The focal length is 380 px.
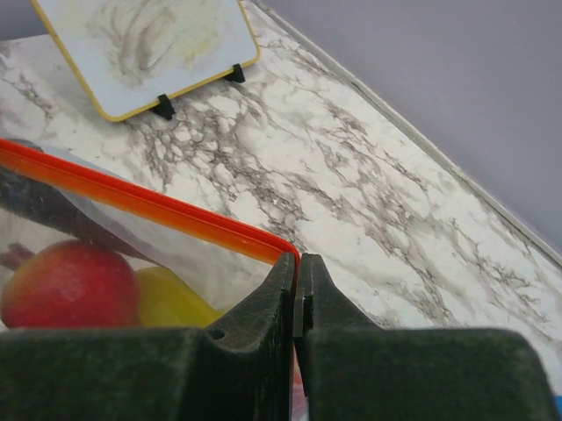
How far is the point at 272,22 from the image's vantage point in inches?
31.83

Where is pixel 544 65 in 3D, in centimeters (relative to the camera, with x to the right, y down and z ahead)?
(37.0, -20.5, 49.6)

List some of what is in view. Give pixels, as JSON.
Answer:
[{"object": "red fruit", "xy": [71, 284]}]

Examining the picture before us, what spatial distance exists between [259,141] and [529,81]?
41.2cm

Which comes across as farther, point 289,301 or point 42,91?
point 42,91

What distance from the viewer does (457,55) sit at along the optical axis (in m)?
0.589

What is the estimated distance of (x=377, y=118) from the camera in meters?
0.691

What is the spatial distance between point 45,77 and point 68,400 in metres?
0.681

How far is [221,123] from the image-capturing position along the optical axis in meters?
0.606

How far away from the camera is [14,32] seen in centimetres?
64.8

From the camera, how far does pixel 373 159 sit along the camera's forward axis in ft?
2.054

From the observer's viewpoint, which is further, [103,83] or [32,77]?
[32,77]

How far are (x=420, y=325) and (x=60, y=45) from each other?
1.856ft

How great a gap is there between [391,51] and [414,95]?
0.298 feet

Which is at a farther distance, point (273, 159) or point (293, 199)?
point (273, 159)

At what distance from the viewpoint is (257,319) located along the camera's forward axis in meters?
0.083

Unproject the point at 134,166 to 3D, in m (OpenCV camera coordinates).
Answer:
(-0.193, -0.059, 0.528)

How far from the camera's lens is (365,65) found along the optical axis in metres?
0.740
